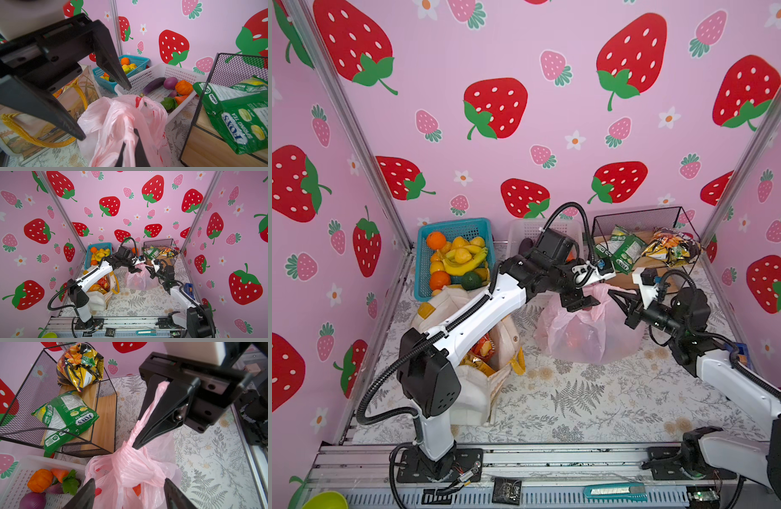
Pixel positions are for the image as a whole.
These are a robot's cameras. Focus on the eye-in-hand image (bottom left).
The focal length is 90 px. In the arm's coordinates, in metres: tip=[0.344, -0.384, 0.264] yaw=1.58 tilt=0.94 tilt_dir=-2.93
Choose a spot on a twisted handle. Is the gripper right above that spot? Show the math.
Twisted handle: at (150, 407)
Spot straight below the gripper: (128, 483)
Offset right in the picture ≈ 0.030 m
Offset up in the picture ≈ 0.067 m
Picture right, in the arm's axes = (cos(yaw), sin(yaw)) = (cos(1.58), sin(1.58)) = (-0.009, 1.000)
Picture up, in the arm's axes = (-sin(yaw), cos(yaw)) = (-1.000, -0.009)
Move = offset right × picture right + offset up × picture up = 0.030 × (-0.009, 1.000) + 0.067 × (-1.000, -0.009) = (-0.067, 0.029) m
Target = tip + move = (0.344, -0.384) + (-0.067, 0.029) = (0.277, -0.355) m
Distance to move = √((-0.067)² + 0.029²) = 0.073 m
Lined up (within 0.02 m)? 0.073 ≥ 0.02, so no
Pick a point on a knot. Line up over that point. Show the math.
Knot: at (130, 457)
Spot straight below the gripper: (128, 483)
Offset right in the picture ≈ 0.005 m
Offset up in the picture ≈ 0.021 m
Picture right, in the arm's axes = (cos(yaw), sin(yaw)) = (cos(1.58), sin(1.58)) = (-0.009, 1.000)
Picture up, in the arm's axes = (-sin(yaw), cos(yaw)) = (-1.000, -0.009)
Move = offset right × picture right + offset up × picture up = 0.005 × (-0.009, 1.000) + 0.021 × (-1.000, -0.009) = (-0.021, 0.005) m
Target = tip + move = (0.344, -0.384) + (-0.021, 0.005) = (0.323, -0.379) m
Distance to move = √((-0.021)² + 0.005²) = 0.022 m
Lined up before moving (within 0.02 m)? 0.022 ≥ 0.02, so no
